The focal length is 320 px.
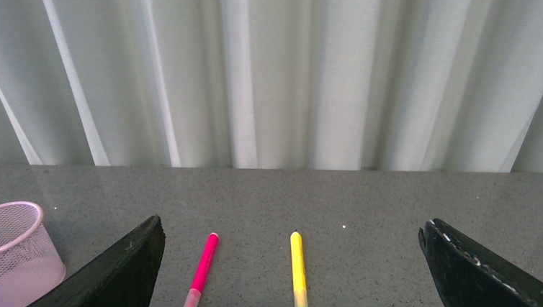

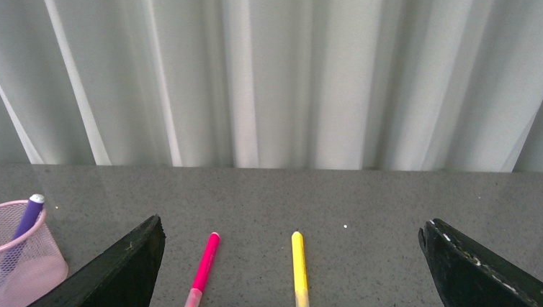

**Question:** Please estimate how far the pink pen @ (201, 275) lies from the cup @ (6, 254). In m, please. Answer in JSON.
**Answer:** {"answer_m": 0.211}

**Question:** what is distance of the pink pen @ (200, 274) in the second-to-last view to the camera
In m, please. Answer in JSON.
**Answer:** {"answer_m": 0.400}

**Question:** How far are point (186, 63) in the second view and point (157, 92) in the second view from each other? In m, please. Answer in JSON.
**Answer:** {"answer_m": 0.080}

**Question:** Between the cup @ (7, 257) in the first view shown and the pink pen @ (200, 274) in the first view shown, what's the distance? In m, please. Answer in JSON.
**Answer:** {"answer_m": 0.210}

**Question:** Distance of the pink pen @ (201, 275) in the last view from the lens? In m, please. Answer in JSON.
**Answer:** {"answer_m": 0.400}

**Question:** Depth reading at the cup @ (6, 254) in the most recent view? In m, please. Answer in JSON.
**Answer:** {"answer_m": 0.330}

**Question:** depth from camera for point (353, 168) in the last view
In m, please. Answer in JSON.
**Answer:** {"answer_m": 0.641}

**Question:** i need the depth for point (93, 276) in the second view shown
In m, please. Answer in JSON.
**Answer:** {"answer_m": 0.069}

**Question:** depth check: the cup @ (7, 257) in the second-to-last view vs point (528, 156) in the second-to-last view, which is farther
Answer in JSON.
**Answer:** {"answer": "point (528, 156) in the second-to-last view"}

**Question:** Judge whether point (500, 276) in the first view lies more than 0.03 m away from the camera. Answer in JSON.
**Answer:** {"answer": true}

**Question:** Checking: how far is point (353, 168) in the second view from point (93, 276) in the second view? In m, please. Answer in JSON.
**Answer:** {"answer_m": 0.608}

